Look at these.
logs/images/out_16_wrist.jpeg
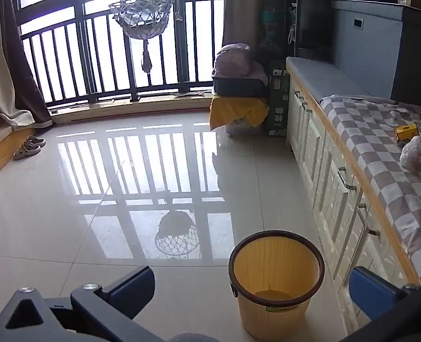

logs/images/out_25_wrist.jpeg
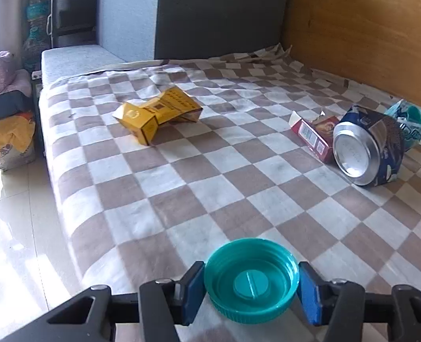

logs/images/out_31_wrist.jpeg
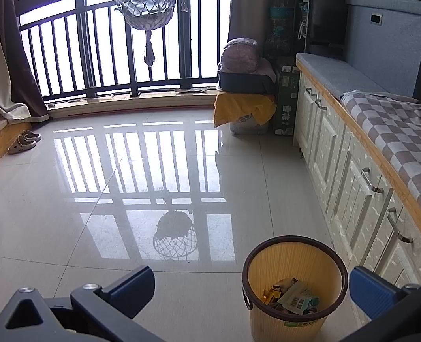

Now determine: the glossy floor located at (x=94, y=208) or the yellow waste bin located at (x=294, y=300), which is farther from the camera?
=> the glossy floor
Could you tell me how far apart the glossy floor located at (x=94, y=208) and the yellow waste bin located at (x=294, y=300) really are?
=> approx. 0.98 m
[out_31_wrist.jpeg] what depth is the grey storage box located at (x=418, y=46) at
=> approx. 0.67 m
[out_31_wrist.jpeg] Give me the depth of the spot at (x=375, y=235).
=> approx. 0.63 m
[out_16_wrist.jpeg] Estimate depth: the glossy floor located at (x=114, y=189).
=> approx. 1.52 m
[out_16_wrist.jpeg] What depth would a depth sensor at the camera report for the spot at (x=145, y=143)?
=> approx. 1.95 m
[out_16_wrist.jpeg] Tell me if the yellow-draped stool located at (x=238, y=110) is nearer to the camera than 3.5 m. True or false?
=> true
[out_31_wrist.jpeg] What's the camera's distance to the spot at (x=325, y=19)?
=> approx. 1.30 m
